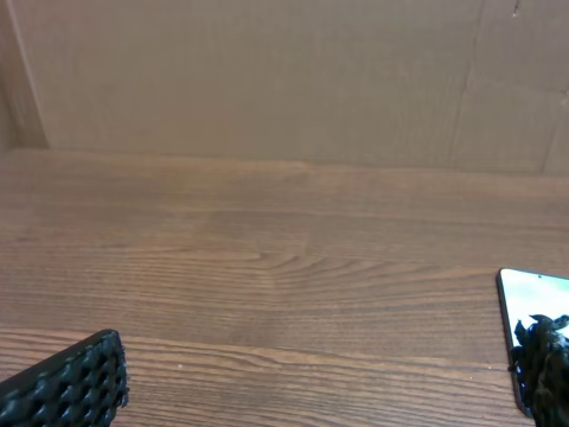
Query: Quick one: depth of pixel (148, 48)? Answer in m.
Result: Roughly 0.571 m.
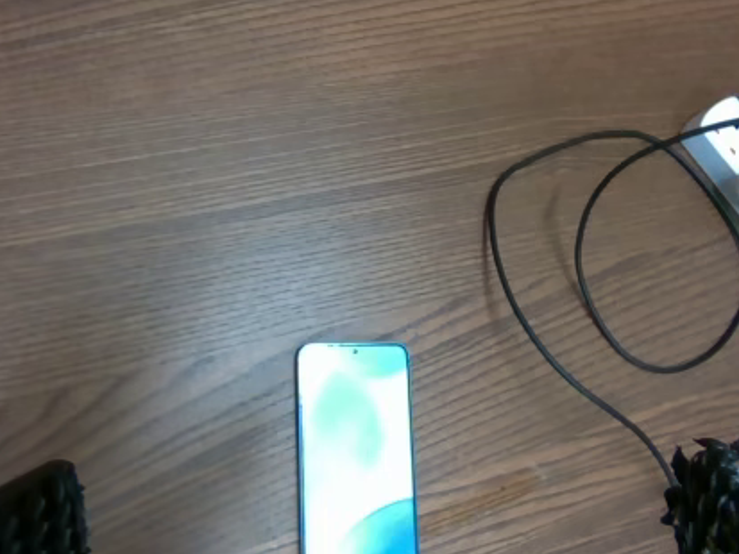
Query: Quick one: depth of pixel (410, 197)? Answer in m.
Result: Roughly 0.426 m.
